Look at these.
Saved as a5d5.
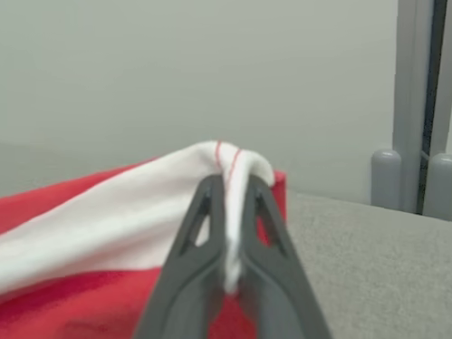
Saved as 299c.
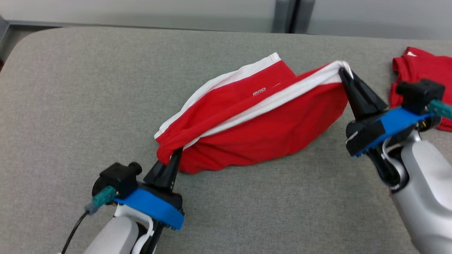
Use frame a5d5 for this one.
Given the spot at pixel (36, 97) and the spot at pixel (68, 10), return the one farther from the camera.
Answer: The spot at pixel (36, 97).
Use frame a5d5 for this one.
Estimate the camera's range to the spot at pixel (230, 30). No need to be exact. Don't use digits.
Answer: Fifty-eight centimetres.
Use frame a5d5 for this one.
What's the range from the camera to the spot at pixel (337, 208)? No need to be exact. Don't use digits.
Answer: Thirty-five centimetres.
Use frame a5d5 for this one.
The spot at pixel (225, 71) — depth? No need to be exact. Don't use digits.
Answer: Sixty-three centimetres.
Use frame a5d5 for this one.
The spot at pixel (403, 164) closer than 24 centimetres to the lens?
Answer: Nope.
